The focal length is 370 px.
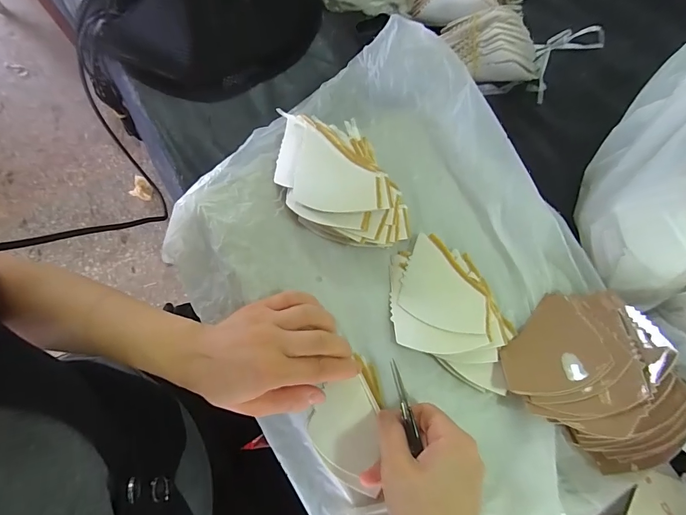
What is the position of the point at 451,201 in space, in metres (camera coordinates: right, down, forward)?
(0.109, -0.056, 0.381)

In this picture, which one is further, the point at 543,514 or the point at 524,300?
the point at 524,300

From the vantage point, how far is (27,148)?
122.9 centimetres

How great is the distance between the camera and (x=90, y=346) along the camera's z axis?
304 millimetres

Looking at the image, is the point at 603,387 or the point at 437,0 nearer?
the point at 603,387

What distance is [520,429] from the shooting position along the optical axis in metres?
0.306

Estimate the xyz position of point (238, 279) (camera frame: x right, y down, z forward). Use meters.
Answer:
(-0.096, 0.020, 0.340)

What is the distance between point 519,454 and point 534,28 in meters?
0.508

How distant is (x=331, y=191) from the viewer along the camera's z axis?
1.082ft

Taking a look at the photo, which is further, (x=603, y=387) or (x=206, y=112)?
(x=206, y=112)

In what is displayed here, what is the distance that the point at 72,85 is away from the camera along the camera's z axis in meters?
1.305

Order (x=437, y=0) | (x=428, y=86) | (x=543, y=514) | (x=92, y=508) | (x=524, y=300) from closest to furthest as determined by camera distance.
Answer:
1. (x=92, y=508)
2. (x=543, y=514)
3. (x=524, y=300)
4. (x=428, y=86)
5. (x=437, y=0)

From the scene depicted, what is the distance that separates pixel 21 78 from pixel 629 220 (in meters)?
1.786

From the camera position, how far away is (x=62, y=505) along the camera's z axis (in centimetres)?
19.3

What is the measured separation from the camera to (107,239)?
1.125 m

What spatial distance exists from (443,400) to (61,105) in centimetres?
158.6

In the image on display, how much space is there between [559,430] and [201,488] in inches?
13.46

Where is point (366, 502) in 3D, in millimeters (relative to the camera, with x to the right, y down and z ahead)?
(18, 189, 285)

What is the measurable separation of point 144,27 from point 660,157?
524 mm

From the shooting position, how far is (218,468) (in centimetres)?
46.4

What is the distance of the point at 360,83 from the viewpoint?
40.8 cm

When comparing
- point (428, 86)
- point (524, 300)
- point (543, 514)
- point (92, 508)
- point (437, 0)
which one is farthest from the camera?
point (437, 0)

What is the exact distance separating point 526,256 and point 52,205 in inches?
53.09
